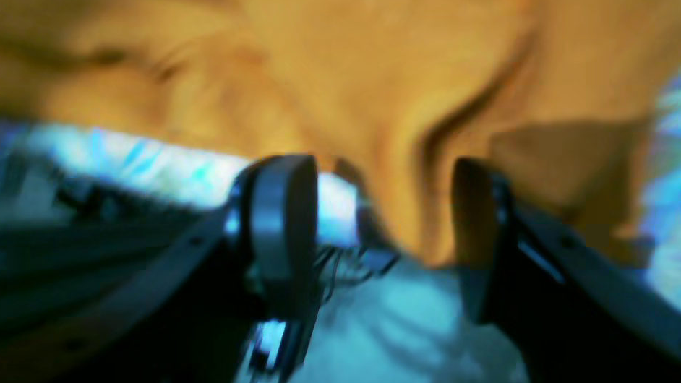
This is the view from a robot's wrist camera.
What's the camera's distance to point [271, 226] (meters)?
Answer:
0.085 m.
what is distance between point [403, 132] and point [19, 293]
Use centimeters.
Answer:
25.7 cm.
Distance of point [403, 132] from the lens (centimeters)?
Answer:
15.3 cm.
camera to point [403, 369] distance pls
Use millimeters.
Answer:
983 mm.
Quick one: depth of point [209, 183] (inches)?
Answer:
7.4 in.
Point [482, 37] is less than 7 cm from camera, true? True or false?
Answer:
False.
